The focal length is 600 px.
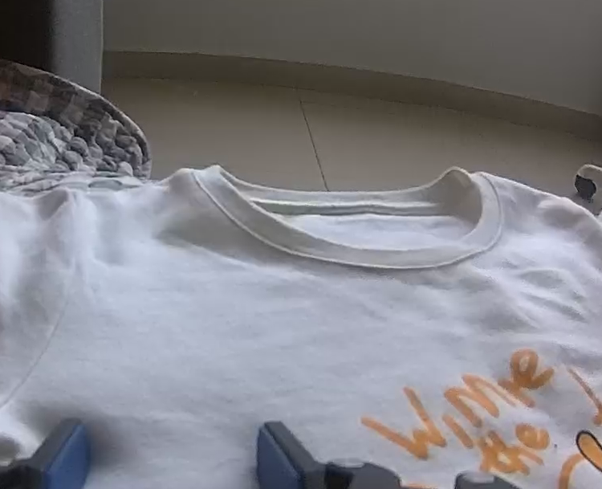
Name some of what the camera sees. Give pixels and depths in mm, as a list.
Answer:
- white shirt (258, 326): 203 mm

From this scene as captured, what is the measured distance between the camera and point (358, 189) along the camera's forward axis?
1.366 meters

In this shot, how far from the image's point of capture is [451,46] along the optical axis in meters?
1.988

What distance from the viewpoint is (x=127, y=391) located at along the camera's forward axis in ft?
0.538

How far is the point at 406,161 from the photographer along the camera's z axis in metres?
1.561

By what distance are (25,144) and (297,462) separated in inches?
13.71

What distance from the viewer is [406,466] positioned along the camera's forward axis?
162 mm

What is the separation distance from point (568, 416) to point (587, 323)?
0.207ft

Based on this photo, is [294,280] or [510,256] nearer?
[294,280]

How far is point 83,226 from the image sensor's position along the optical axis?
0.223 meters

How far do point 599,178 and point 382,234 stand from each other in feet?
4.939

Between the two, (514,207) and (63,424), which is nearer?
(63,424)

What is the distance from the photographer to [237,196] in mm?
261

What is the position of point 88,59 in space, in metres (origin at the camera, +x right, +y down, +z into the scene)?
(-0.203, -0.188, 0.552)

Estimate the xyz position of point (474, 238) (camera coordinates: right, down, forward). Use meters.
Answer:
(0.084, -0.004, 0.280)

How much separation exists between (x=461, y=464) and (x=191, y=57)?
75.55 inches

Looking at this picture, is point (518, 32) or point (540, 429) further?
point (518, 32)

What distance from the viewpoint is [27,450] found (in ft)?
0.425
